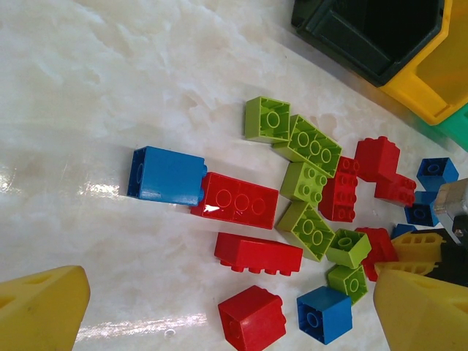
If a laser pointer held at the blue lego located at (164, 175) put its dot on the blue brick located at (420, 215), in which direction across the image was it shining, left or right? right
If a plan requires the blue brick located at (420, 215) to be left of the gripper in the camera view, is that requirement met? no
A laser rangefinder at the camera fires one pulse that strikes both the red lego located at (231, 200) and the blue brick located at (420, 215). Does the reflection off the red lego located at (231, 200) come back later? no
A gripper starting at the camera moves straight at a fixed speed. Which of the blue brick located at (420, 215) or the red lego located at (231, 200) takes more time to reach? the blue brick
